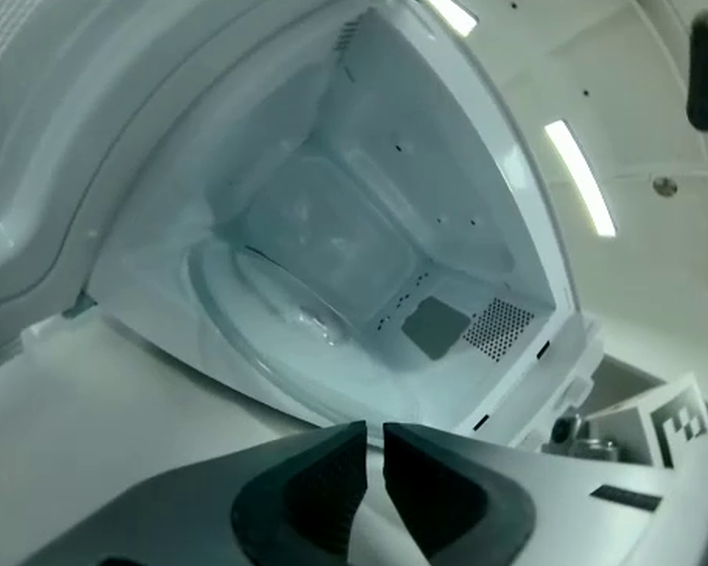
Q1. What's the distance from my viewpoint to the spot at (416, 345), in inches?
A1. 11.8 inches

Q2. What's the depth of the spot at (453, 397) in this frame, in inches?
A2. 8.4 inches

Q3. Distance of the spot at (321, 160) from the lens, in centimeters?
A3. 34.0 centimeters

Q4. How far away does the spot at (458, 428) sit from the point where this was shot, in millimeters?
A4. 189 millimeters

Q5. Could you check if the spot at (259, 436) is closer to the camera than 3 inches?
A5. Nope

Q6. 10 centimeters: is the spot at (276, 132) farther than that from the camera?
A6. Yep

